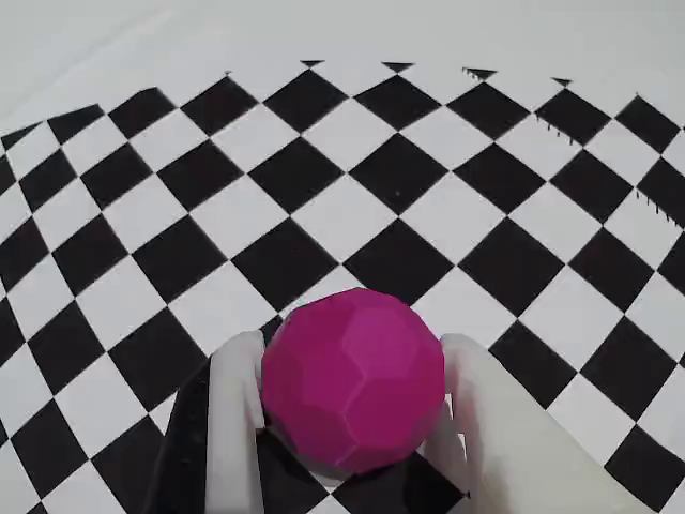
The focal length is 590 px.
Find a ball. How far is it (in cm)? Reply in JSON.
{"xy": [353, 364], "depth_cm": 9.8}
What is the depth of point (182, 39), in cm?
19.5
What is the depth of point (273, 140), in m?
0.166
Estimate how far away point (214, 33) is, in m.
0.196
